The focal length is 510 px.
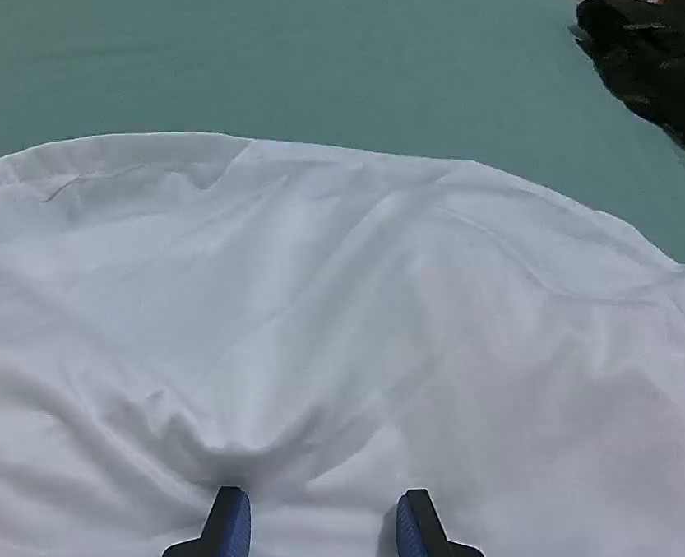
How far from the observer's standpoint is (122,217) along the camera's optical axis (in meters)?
0.158

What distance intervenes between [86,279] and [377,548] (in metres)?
0.109

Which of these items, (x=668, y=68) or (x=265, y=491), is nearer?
(x=265, y=491)

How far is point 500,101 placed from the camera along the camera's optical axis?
31.0cm

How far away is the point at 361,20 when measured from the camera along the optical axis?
348 millimetres

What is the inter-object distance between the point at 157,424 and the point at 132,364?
0.018 meters

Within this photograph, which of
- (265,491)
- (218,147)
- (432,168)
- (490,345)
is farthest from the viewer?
(432,168)

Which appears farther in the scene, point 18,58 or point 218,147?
point 18,58

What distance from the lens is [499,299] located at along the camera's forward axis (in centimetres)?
16.3

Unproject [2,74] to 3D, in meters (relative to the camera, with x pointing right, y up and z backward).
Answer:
(-0.170, 0.115, -0.204)

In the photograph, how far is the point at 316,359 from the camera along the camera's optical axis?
13.5cm

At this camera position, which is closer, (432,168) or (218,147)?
(218,147)

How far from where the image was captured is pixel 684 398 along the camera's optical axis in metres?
0.155

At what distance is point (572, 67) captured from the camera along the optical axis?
18.07 inches

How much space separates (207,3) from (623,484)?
0.358 m

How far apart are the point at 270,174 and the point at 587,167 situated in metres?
0.209

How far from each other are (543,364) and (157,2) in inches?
12.81

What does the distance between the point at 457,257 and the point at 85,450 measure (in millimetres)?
129

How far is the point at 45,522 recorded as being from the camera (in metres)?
0.088

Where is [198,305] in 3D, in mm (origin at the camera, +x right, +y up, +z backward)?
(-40, -7, -138)

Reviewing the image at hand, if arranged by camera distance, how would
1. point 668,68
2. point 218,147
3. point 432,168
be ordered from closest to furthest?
point 218,147, point 432,168, point 668,68

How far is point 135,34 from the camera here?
10.06 inches

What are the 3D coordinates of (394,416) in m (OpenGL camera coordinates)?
(0.014, -0.036, -0.130)
